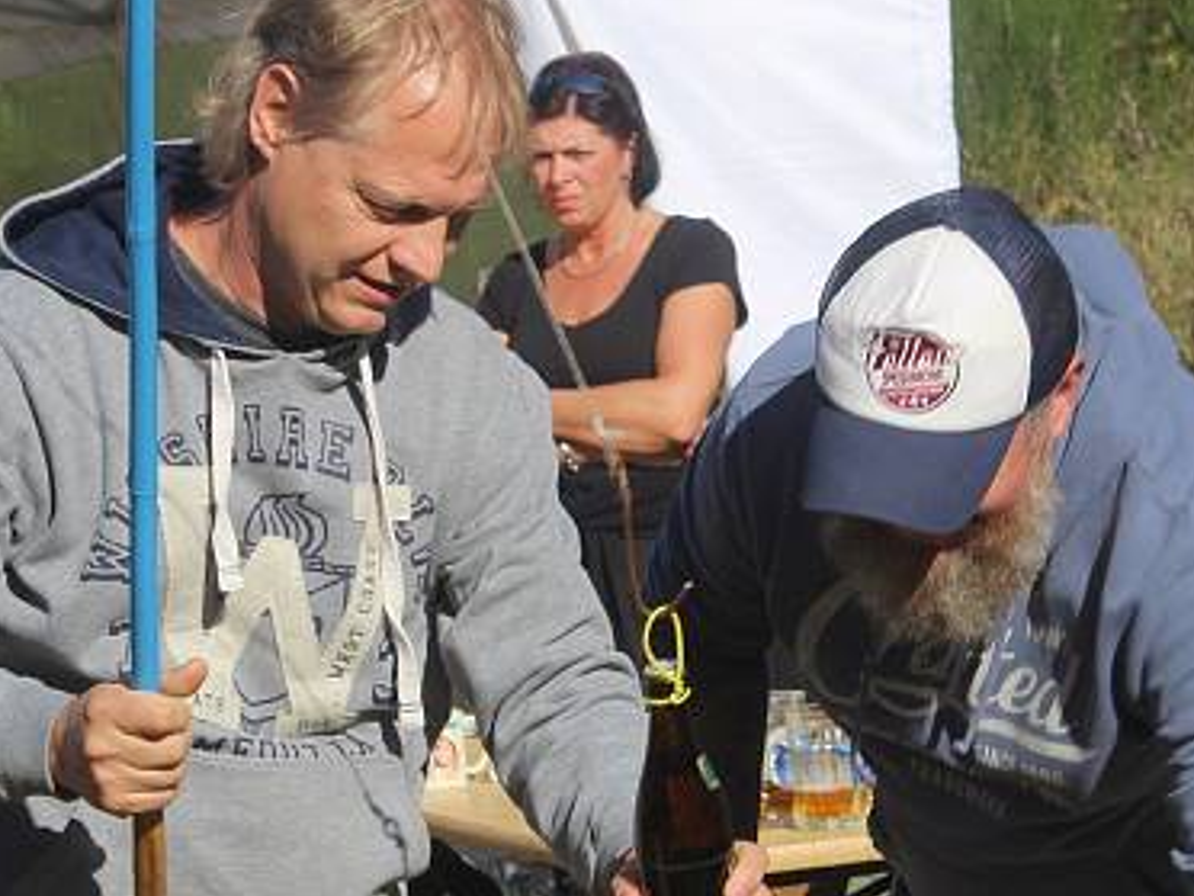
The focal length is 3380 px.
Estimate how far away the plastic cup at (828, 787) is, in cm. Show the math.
Edges: (827, 741), (827, 826)
Actual span ≈ 13.8 cm
Apparent span = 826 - 741 = 85 px
Depth = focal length * actual span / apparent span = 3380 * 13.8 / 85 = 548.8 cm
